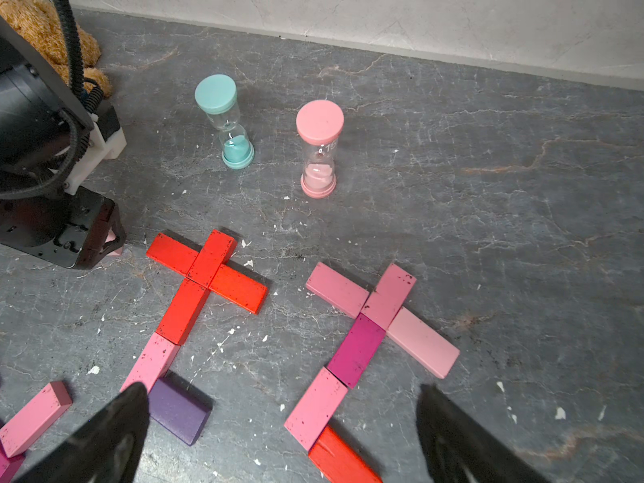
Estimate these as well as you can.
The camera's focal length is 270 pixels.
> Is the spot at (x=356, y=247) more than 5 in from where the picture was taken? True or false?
True.
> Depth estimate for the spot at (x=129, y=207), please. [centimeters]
About 32.7 cm.
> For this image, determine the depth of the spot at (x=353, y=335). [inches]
About 10.6 in.
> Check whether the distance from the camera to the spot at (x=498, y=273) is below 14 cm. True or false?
False.
